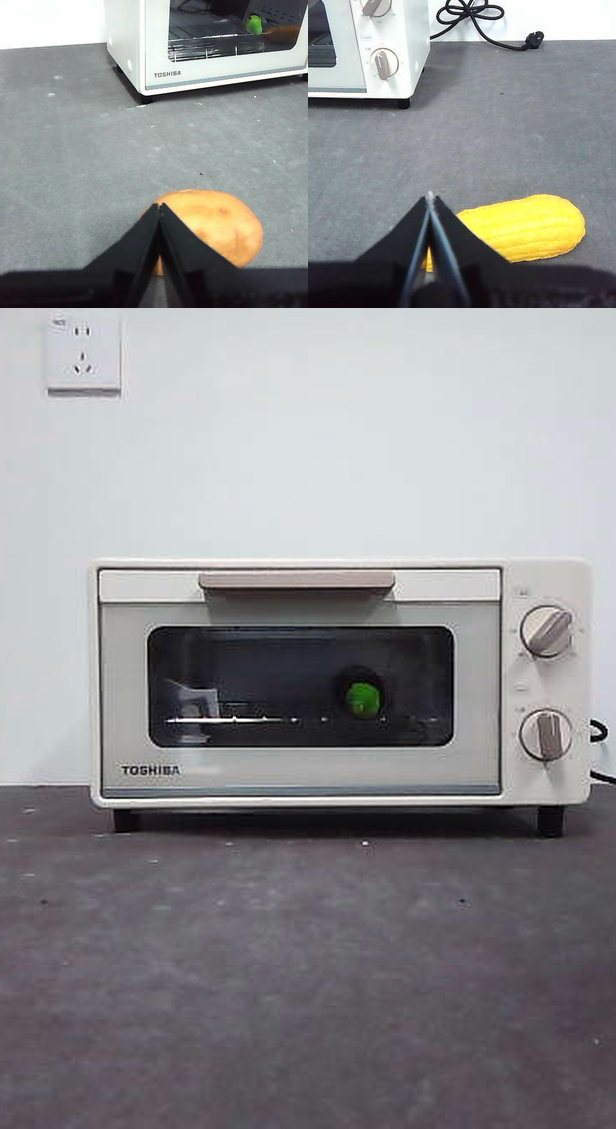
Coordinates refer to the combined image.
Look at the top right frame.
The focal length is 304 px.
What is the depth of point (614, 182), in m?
0.309
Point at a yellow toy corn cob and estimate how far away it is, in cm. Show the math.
Location: (524, 229)
Edge pixels: (517, 199), (529, 260)
Apparent size = √((529 - 517)² + (260 - 199)²) = 62 px
Actual size ≈ 4.4 cm
Distance from the camera = focal length × actual size / apparent size = 304 × 4.4 / 62 = 21.6 cm
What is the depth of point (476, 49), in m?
0.669
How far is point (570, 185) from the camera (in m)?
0.308
